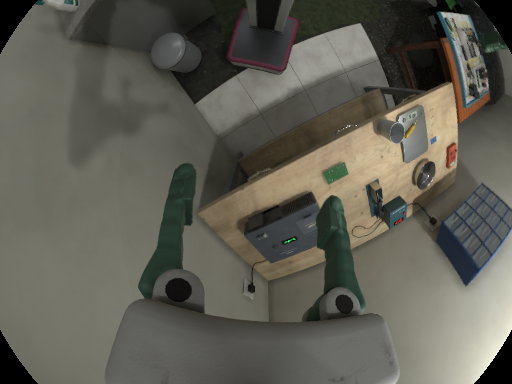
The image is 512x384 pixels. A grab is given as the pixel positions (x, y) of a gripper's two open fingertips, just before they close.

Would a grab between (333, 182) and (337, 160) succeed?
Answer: Yes

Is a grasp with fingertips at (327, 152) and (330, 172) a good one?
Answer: No

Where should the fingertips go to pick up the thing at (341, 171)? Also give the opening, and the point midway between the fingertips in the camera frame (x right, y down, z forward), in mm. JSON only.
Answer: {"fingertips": [[338, 158], [347, 176]], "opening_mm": 87, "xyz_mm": [321, -89, 584]}

